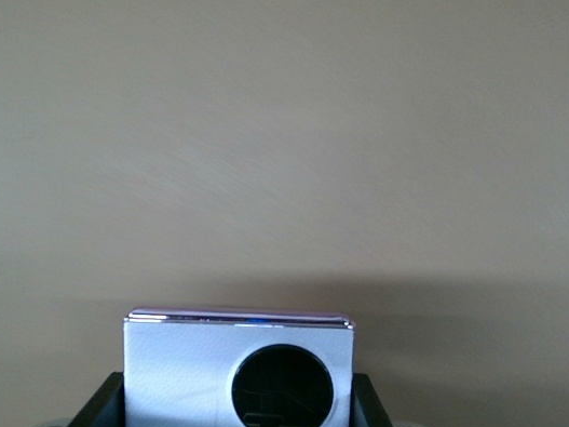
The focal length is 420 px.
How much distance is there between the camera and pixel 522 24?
0.639 ft

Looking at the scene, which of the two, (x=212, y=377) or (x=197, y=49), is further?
(x=197, y=49)

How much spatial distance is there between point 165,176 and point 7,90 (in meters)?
0.091

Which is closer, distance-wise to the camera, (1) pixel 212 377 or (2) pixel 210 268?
(1) pixel 212 377

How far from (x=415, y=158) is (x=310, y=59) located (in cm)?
6.6

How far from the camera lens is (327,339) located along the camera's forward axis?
12.6 centimetres

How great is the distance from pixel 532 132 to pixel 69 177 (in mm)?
215

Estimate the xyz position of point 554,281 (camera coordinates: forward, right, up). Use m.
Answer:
(0.188, 0.119, -0.030)

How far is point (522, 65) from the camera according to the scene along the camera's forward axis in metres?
0.194

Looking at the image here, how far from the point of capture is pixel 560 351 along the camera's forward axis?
18.7 cm

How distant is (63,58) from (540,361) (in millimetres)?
262

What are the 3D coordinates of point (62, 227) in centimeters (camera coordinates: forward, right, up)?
(19.6, -10.7, -0.7)

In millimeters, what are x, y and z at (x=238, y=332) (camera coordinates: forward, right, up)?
(126, -14, -36)

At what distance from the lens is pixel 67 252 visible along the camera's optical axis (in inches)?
7.67

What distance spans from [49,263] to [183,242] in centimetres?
6.7

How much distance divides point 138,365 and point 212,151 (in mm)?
103

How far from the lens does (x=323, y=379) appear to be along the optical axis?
0.411 ft

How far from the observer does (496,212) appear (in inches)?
7.51

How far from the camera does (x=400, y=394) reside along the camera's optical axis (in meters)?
0.188

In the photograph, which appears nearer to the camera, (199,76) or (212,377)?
(212,377)

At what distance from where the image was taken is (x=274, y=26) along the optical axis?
0.197 m
